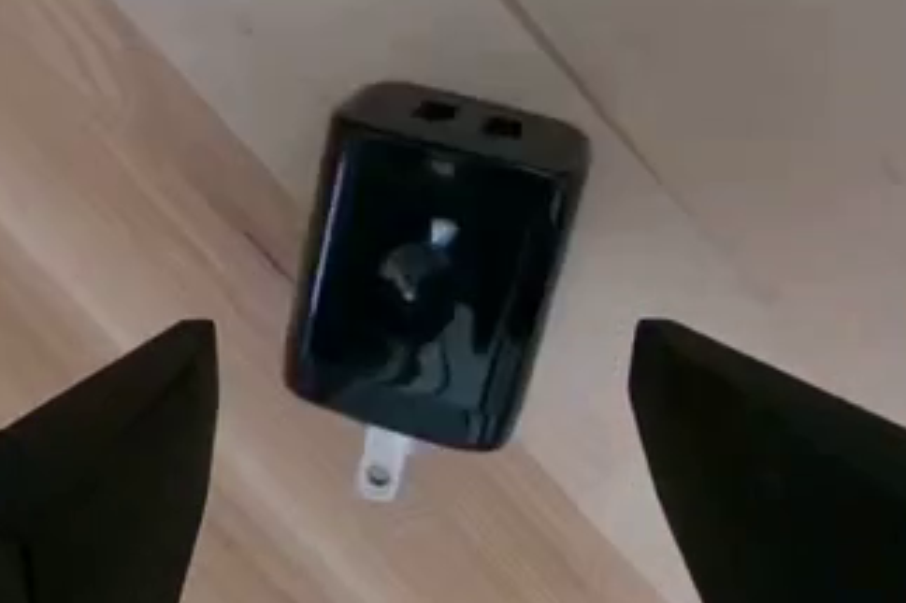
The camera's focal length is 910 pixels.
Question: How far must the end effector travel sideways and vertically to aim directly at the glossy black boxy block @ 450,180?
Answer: right: 0.002 m and up: 0.022 m

